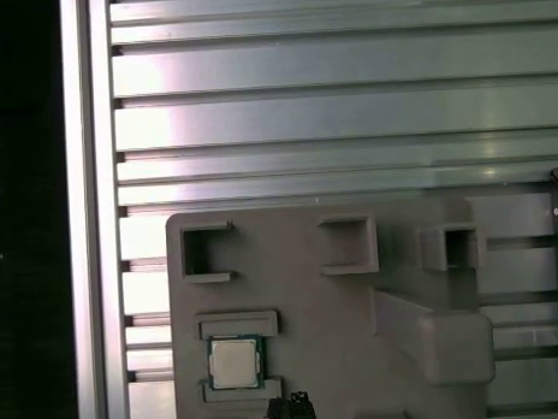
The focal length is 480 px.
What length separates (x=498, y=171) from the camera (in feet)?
1.154

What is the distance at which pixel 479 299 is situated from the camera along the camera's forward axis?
345mm

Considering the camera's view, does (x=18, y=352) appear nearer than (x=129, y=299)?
No

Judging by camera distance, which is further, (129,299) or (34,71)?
(34,71)

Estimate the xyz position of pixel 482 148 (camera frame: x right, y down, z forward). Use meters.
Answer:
(0.148, -0.044, 0.353)

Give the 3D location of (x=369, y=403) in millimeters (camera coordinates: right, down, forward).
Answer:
(64, 137, 330)

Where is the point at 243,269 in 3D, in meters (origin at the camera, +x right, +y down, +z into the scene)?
(-0.025, 0.042, 0.336)

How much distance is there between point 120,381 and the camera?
1.097 ft

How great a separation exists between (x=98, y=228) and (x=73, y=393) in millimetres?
1004

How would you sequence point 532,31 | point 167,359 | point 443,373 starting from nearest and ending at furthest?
point 443,373, point 167,359, point 532,31

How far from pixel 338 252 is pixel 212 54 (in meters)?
0.171

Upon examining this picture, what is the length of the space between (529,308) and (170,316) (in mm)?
260

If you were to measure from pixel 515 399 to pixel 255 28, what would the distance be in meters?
0.329

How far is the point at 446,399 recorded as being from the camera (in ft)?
1.090

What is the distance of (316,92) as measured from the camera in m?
0.354

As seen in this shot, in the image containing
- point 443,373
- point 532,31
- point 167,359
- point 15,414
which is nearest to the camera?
point 443,373

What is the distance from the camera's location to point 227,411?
326 mm

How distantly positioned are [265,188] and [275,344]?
0.112 m

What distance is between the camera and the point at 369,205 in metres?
0.345

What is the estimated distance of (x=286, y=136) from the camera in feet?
1.150

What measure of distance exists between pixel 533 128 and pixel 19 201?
1.197 m

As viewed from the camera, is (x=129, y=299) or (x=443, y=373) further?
(x=129, y=299)

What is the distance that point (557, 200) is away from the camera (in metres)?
0.345
